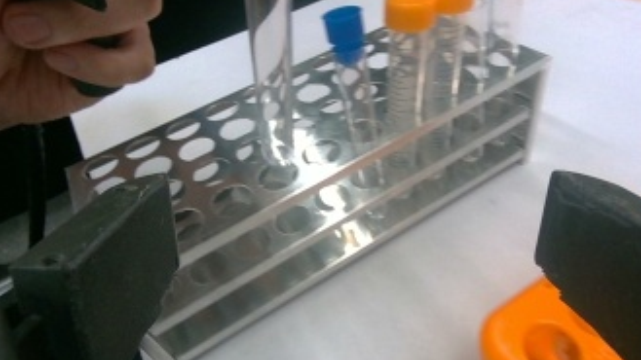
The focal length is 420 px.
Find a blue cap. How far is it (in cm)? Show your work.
Position in the image: (343, 18)
Endpoints: (341, 6), (348, 62)
Span in the image = √((348 − 341)² + (62 − 6)²) = 56 px
Physical span ≈ 2.2 cm
Depth = focal length × physical span / span in the image = 420 × 2.2 / 56 = 16.5 cm
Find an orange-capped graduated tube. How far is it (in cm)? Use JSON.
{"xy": [408, 0], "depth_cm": 16.8}
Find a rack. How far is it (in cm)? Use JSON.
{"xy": [246, 253], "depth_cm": 20.3}
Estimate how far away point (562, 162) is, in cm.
26.4
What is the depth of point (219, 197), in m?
0.190
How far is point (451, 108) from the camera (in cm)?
20.5
